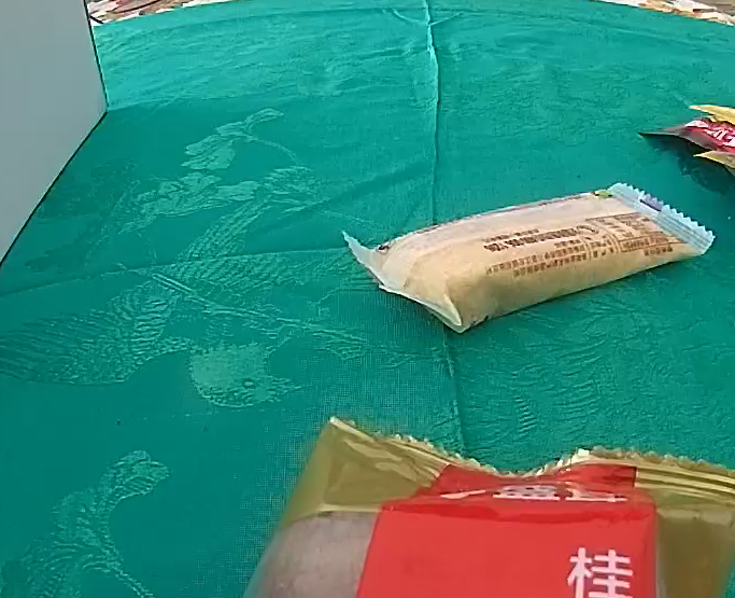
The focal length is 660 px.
What's the distance from my viewpoint to the yellow cake bar @ <527, 260>, in millimeters? Answer in JSON.
Answer: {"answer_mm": 167}
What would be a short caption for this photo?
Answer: Wrapped snacks on a green patterned tablecloth
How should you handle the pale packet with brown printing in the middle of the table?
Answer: I should grip it gently around the middle so the contents aren't crushed and the wrapper doesn't tear.
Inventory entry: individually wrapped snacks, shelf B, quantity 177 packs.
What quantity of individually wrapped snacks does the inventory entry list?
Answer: The entry lists 177 packs.
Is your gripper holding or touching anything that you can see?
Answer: No gripper fingers are visible in the photo, so I can't see it holding or touching anything.
